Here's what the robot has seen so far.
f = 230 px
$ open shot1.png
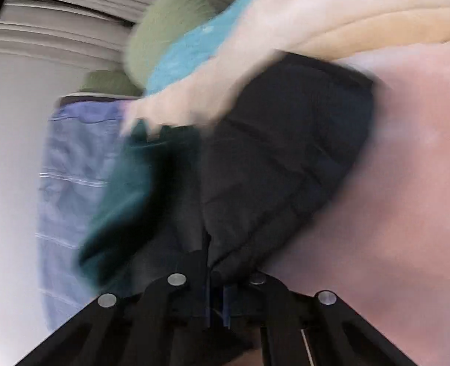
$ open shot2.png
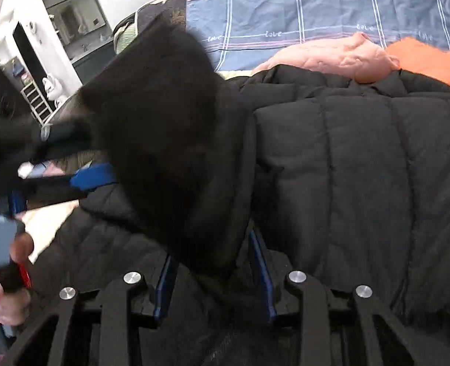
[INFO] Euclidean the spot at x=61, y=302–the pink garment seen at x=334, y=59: 31.7 centimeters
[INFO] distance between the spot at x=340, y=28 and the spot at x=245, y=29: 38.3 centimeters
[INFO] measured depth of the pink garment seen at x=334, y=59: 22.4 centimeters
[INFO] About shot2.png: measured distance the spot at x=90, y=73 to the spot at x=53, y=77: 56.6 centimeters
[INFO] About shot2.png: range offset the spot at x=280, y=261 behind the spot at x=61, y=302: 3.5 centimeters
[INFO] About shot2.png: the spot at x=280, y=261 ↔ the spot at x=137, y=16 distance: 150.6 centimeters
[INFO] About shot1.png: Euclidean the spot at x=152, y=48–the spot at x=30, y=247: 115.4 centimeters
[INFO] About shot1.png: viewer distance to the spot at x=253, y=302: 7.1 centimeters
